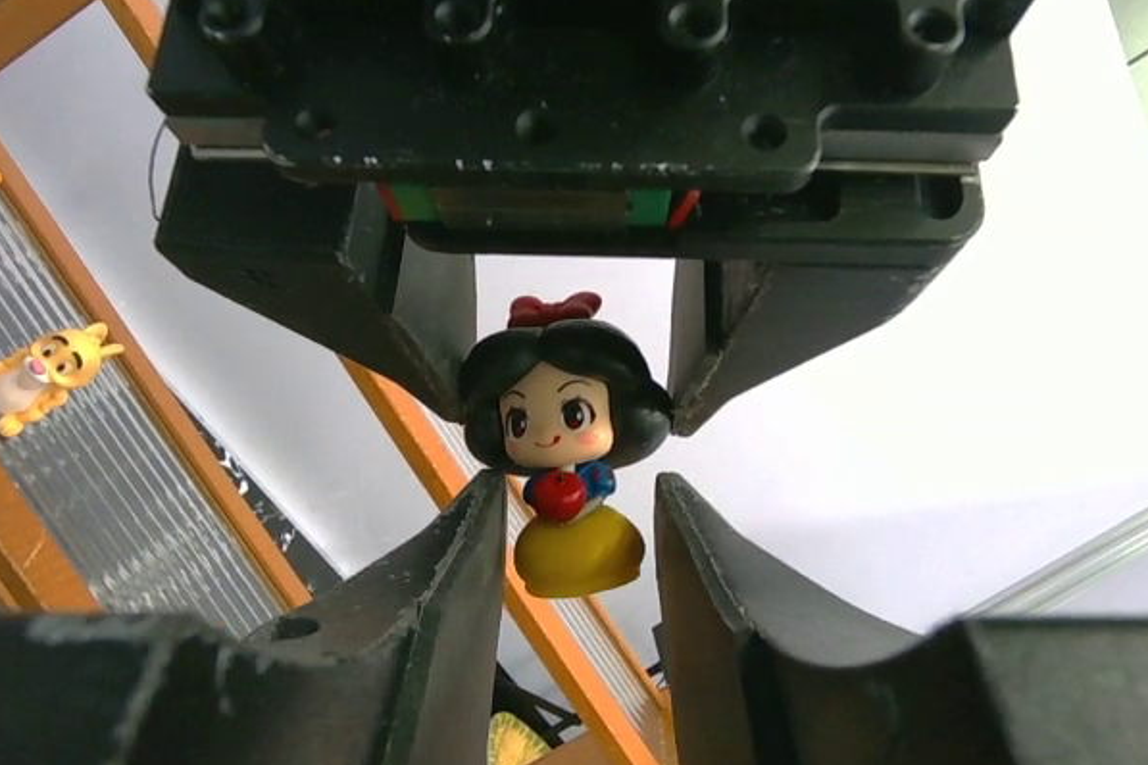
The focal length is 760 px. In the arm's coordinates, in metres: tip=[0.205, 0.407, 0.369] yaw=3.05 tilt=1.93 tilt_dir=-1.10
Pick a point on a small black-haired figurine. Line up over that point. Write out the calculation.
Small black-haired figurine: pixel (560, 433)
Where the gripper would land: (577, 481)
Gap right in the image ≈ -0.013 m
Gap up in the image ≈ -0.014 m, after correcting for the viewing angle (in raw pixels, the point is above the landing spot)
Image right, in the arm's axes = (cos(yaw), sin(yaw)) = (cos(3.05), sin(3.05)) = (-0.996, 0.091)
Image up, in the arm's axes = (-sin(yaw), cos(yaw)) = (-0.091, -0.996)
Move = gap right · image right + gap up · image up = -0.013 · (-0.996, 0.091) + (-0.014) · (-0.091, -0.996) = (0.014, 0.013) m
Target = tip + move = (0.205, 0.407) + (0.014, 0.013) = (0.219, 0.420) m
Distance to move = √(0.014² + 0.013²) = 0.019 m
Lined up to begin with (within 0.02 m)? 0.019 < 0.02, so yes
